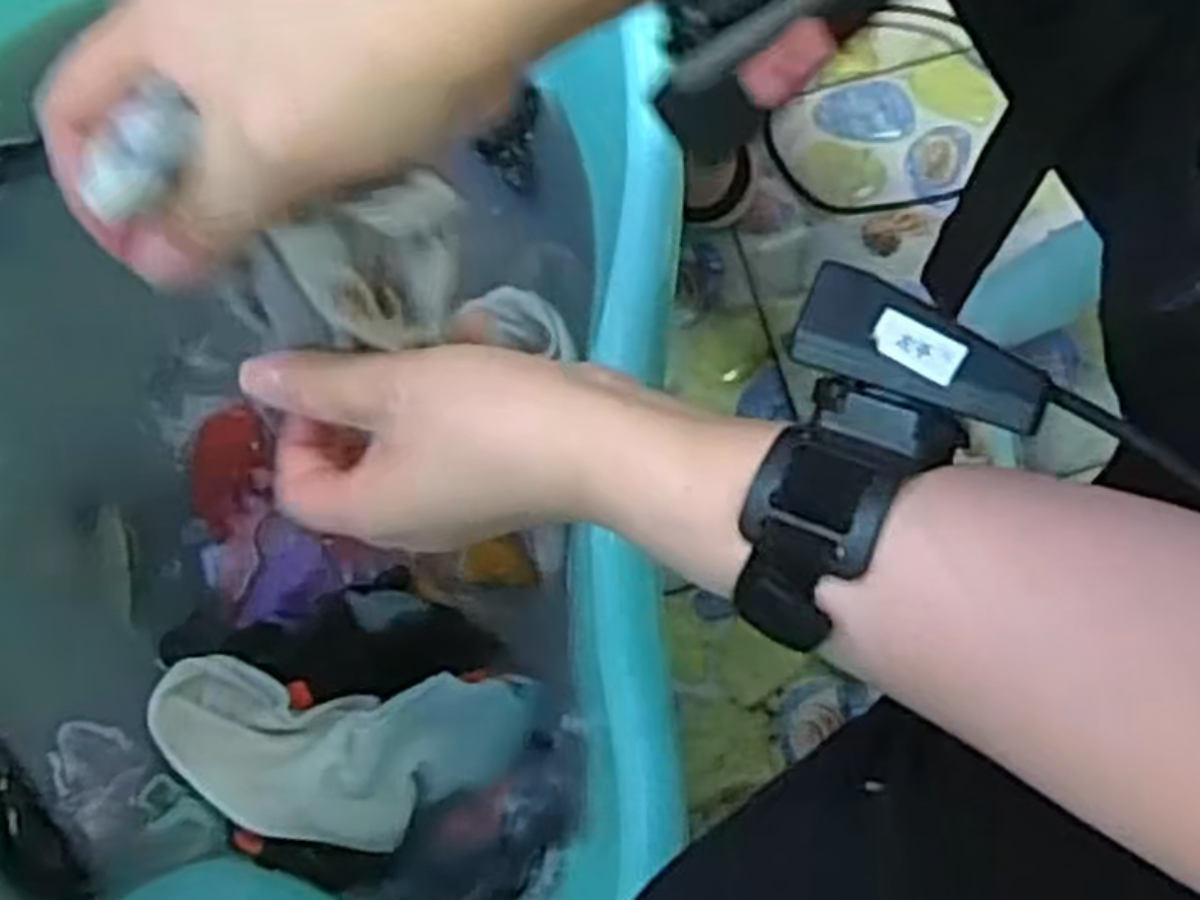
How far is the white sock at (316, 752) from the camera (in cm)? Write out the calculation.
Edge pixels: (145, 721), (523, 750)
True span ≈ 19.5 cm
Apparent span = sqrt((523 - 145)^2 + (750 - 721)^2) = 379 px
Focal length ≈ 1200 px
Depth = focal length * true span / apparent span = 1200 * 19.5 / 379 = 61.7 cm
